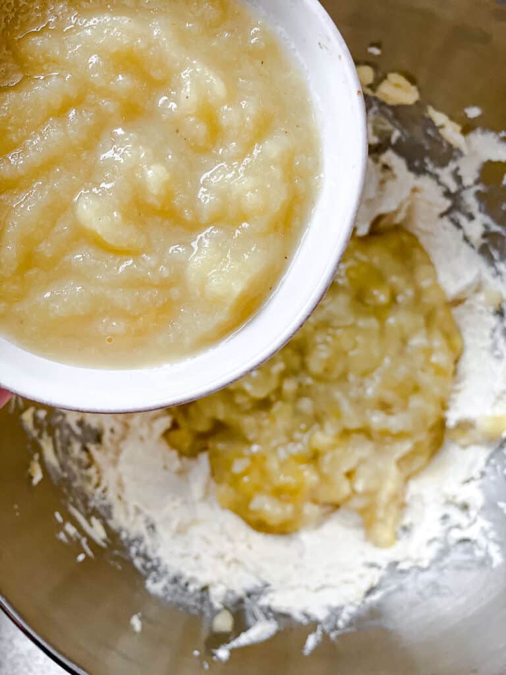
<question>Guess how far the lump of creamed mixture is from the lens. (in m)</question>
<answer>0.379 metres</answer>
